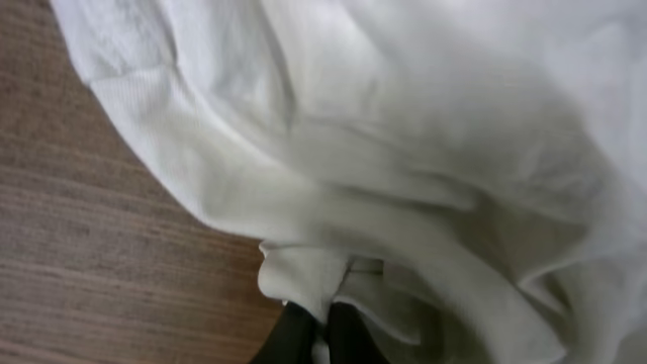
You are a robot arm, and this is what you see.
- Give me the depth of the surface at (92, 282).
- The depth is 9.6 centimeters.
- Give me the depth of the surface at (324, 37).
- The depth is 8.5 centimeters.
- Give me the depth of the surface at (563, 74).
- The depth is 9.5 centimeters.
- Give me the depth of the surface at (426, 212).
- The depth is 10.2 centimeters.
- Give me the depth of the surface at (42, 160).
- The depth is 8.6 centimeters.
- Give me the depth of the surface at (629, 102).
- The depth is 9.8 centimeters.
